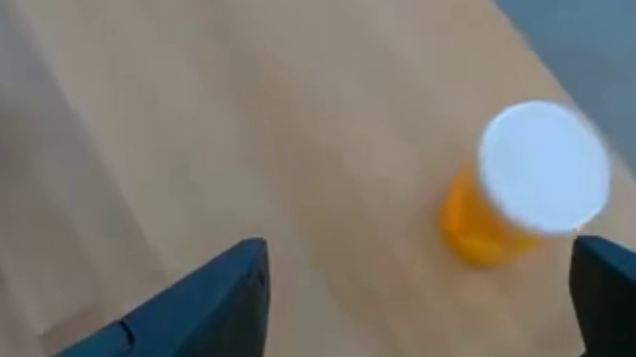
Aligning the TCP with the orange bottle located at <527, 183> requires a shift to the right.
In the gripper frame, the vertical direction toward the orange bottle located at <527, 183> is down.
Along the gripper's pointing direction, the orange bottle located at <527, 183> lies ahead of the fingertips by 3.6 inches.
